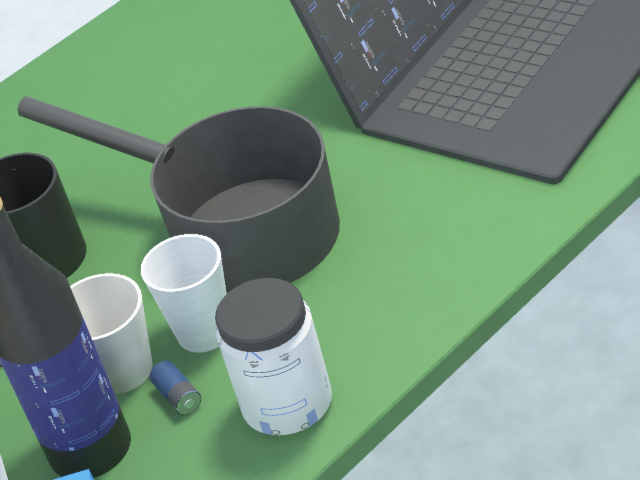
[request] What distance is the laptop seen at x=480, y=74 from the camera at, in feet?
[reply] 5.4 ft
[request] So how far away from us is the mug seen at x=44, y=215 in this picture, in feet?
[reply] 4.9 ft
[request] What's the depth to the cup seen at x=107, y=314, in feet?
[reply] 4.7 ft
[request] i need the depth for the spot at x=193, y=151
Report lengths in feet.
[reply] 5.1 ft
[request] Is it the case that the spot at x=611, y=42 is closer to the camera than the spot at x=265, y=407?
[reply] Nope
